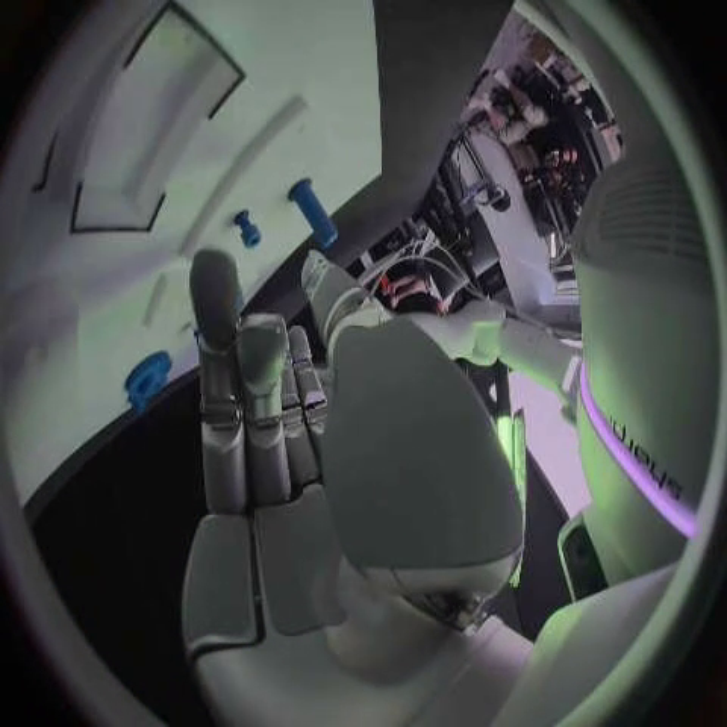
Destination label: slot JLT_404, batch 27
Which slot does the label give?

The label gives slot JLT_404.

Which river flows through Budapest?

The Danube flows through Budapest.

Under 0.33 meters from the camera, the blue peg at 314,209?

yes

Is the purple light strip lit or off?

The purple light strip is lit.

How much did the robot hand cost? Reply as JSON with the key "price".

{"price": "can't tell from the photo"}

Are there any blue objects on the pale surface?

Yes, there are.

